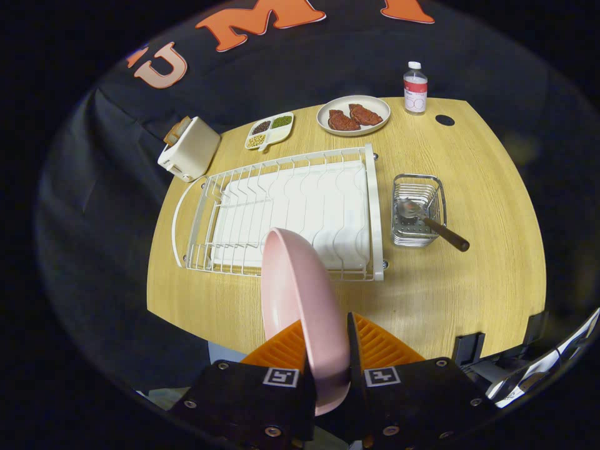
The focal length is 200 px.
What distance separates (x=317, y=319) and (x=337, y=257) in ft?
0.86

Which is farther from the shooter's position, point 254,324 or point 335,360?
point 254,324

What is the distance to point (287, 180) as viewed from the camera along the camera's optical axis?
444mm

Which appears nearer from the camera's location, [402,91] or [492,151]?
[492,151]

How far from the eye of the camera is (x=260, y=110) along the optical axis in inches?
26.22

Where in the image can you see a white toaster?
[189,149]

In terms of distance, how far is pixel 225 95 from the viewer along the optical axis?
22.86 inches

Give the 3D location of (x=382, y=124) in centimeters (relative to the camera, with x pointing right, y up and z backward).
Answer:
(18.0, 27.5, -39.5)

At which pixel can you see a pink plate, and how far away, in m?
(299, 293), 0.096 m

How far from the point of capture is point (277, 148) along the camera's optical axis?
0.51 m

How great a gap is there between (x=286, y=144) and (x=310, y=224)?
0.28 meters

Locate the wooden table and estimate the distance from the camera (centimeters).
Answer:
(487,281), 21.6 centimeters

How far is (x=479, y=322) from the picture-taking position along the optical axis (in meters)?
0.19

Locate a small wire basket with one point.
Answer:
(414, 236)

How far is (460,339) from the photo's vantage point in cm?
18.8

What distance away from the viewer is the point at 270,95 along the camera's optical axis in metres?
0.58

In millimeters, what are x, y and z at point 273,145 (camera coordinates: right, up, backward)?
(-80, 249, -525)

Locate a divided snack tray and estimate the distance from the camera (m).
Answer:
[269,130], 0.541 m

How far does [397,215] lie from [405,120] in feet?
1.08

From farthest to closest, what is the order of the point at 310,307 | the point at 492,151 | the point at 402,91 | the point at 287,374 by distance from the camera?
the point at 402,91, the point at 492,151, the point at 310,307, the point at 287,374

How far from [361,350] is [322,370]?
2.5 centimetres

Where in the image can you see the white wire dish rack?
(287, 206)

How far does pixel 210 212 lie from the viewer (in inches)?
19.88
